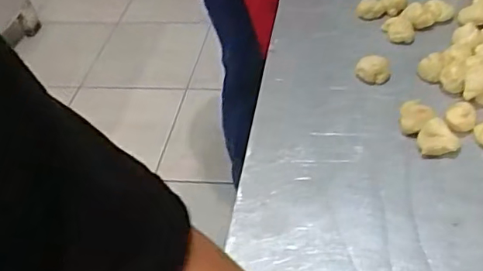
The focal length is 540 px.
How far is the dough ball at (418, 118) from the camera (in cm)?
49.5
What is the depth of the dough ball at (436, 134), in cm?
47.8
